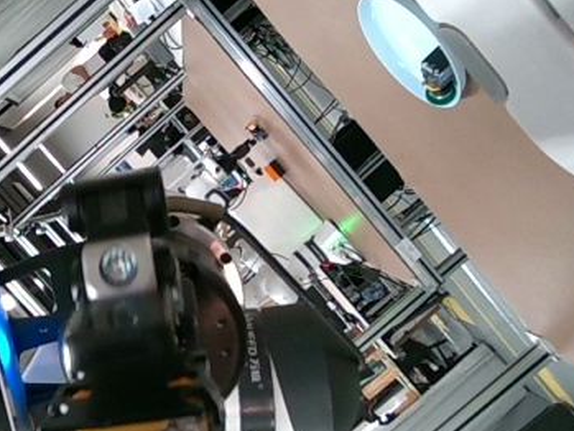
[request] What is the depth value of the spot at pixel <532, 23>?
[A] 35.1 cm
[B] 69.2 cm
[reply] [A]
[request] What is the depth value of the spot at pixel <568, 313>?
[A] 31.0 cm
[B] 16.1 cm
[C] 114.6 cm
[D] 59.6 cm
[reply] [C]
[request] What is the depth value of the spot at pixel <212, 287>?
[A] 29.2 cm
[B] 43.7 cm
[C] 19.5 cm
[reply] [A]
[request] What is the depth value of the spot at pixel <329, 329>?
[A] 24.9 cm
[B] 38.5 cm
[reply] [B]
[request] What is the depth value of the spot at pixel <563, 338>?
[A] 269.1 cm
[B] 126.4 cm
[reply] [B]
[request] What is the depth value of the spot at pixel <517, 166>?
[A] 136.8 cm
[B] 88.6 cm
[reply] [B]
